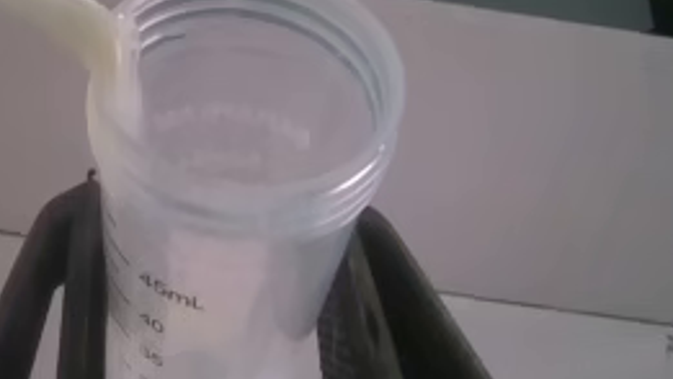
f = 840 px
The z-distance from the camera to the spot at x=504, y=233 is 1.29 m.
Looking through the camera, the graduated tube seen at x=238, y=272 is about 0.10 m away.
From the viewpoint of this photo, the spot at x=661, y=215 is 1.33 m away.
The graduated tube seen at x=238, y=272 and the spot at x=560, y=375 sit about 1.28 m from each other.
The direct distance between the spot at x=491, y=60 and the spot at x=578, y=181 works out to 0.23 m.
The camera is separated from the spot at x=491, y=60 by 1.19 m.
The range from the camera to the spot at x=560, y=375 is 1.31 m.
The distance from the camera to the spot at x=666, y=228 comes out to 1.34 m.
